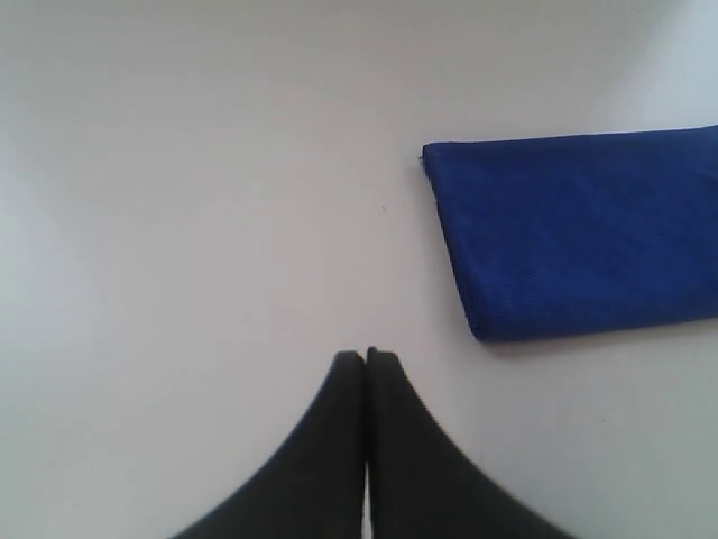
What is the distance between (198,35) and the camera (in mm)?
556

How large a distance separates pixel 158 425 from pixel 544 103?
0.426 meters

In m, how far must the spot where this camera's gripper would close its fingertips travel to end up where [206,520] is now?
0.060

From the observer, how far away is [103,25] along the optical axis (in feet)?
1.822

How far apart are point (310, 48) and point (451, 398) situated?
0.367 meters

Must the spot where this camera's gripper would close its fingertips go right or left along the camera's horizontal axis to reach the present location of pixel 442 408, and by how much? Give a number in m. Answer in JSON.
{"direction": "right", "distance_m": 0.053}

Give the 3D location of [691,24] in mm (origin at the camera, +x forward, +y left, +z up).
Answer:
(624, -375, 247)

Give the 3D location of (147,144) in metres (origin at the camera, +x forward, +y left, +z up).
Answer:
(0.468, 0.177, 0.084)

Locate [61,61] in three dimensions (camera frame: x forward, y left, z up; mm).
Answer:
(519, 275, 170)

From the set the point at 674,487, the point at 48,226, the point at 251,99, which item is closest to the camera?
the point at 674,487

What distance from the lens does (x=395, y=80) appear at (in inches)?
20.92

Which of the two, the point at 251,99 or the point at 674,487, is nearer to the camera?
the point at 674,487

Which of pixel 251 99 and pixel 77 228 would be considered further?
pixel 251 99

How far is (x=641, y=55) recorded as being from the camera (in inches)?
22.85

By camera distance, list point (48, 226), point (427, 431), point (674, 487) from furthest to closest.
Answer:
point (48, 226), point (674, 487), point (427, 431)

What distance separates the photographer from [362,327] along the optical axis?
38.5cm

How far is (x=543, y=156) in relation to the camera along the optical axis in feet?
1.529

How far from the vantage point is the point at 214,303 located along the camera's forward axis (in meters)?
0.387

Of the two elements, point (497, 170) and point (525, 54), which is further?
point (525, 54)

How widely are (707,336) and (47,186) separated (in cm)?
50.8

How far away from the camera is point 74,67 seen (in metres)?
0.514

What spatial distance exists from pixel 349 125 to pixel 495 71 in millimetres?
164

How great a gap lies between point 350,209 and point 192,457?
0.213 m

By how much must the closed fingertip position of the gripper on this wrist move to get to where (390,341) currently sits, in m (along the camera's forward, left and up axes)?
(0.261, -0.022, -0.035)

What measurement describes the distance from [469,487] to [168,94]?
501mm

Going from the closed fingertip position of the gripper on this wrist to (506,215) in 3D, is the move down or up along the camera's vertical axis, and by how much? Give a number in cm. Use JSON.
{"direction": "up", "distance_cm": 5.5}

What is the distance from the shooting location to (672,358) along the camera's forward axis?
0.392 meters
